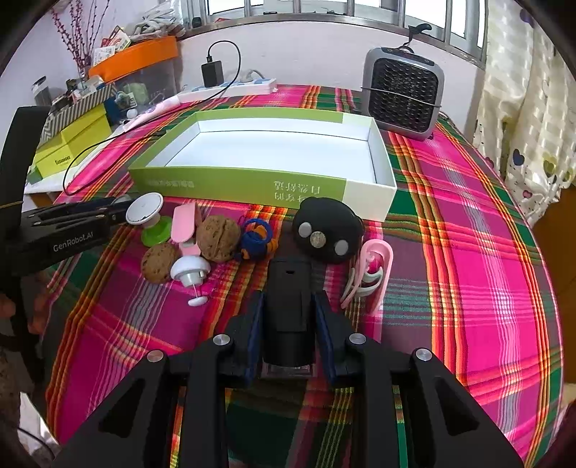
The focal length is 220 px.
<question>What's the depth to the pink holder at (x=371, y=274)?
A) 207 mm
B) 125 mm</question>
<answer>B)</answer>
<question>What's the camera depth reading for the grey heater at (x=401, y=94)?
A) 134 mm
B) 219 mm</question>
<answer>B)</answer>
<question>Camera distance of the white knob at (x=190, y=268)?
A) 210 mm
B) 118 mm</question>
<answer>B)</answer>
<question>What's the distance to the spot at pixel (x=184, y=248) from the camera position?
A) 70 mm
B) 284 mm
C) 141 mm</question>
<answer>C)</answer>
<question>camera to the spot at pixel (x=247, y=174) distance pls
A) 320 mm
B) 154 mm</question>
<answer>B)</answer>
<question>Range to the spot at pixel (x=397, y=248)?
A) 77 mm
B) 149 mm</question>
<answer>B)</answer>
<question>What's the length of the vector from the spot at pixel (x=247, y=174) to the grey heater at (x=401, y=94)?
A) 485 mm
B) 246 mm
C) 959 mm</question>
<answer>B)</answer>
